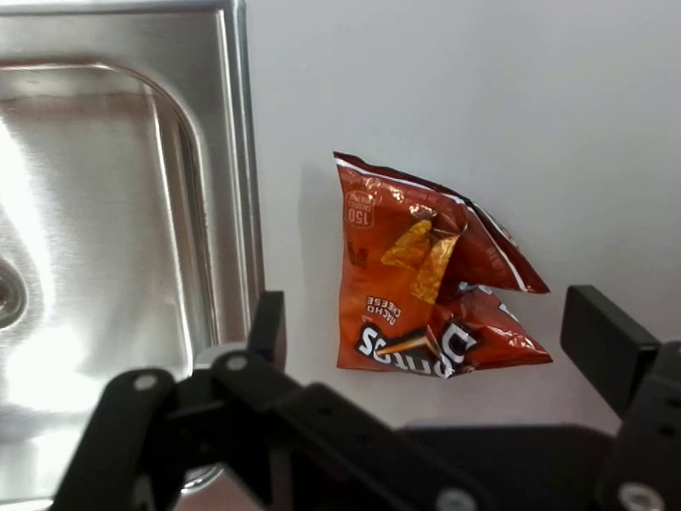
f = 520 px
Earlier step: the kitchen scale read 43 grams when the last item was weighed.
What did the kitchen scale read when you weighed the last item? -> 43 grams
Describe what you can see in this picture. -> A crumpled red-orange Doritos nacho cheese bag lies on a pale surface beside a stainless steel sink, with my black gripper's open fingers at the bottom of the view.
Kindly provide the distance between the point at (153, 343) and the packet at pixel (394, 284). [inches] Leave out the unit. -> 10.1
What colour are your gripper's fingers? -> My gripper's fingers are black.
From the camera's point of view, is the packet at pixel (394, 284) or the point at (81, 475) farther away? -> packet at pixel (394, 284)
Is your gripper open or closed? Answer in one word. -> Open
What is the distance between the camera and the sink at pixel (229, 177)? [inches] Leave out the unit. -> 11.7
